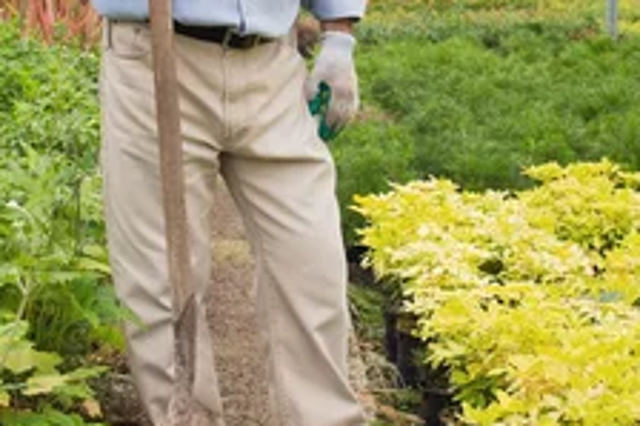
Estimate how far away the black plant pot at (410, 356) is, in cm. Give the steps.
Edges: (407, 325), (411, 388)
Real size ≈ 16.9 cm
Apparent size = √((411 − 407)² + (388 − 325)²) = 63 px
Focal length ≈ 1570 px
Distance = focal length × real size ÷ apparent size = 1570 × 16.9 ÷ 63 = 421.2 cm
